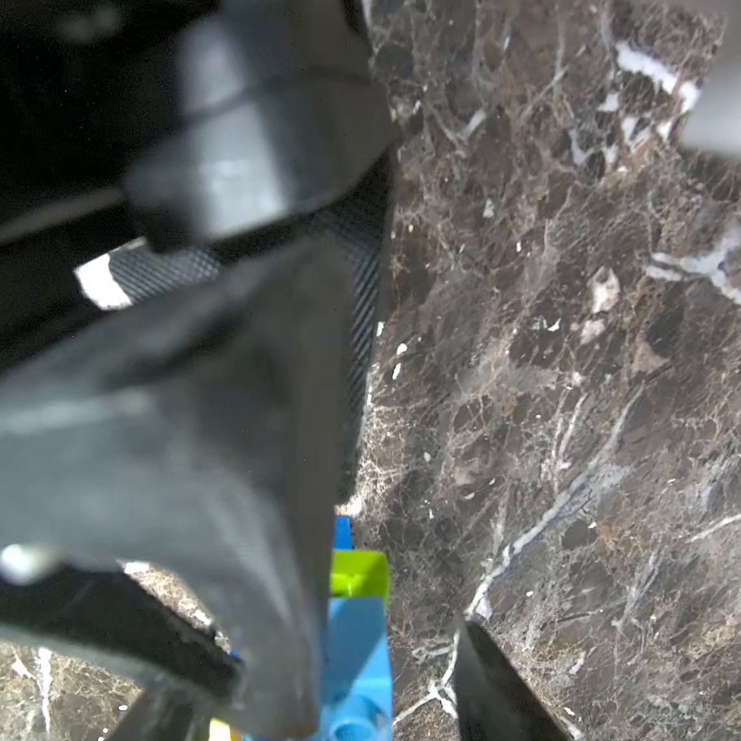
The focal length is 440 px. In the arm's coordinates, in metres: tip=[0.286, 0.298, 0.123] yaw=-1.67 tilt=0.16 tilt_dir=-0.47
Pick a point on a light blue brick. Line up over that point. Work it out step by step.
Light blue brick: at (358, 656)
Where the gripper would land: (330, 645)
Offset right in the image ≈ 0.006 m
Offset up in the image ≈ 0.004 m
Image right, in the arm's axes = (cos(yaw), sin(yaw)) = (cos(-1.67), sin(-1.67)) = (-0.099, -0.995)
Image up, in the arm's axes = (-sin(yaw), cos(yaw)) = (0.995, -0.099)
Move = offset right × image right + offset up × image up = 0.006 × (-0.099, -0.995) + 0.004 × (0.995, -0.099) = (0.003, -0.006) m
Target = tip + move = (0.286, 0.298) + (0.003, -0.006) = (0.289, 0.292) m
Length of the move = √(0.003² + (-0.006)²) = 0.007 m
Lined up before the move (within 0.02 m)? 0.007 < 0.02, so yes
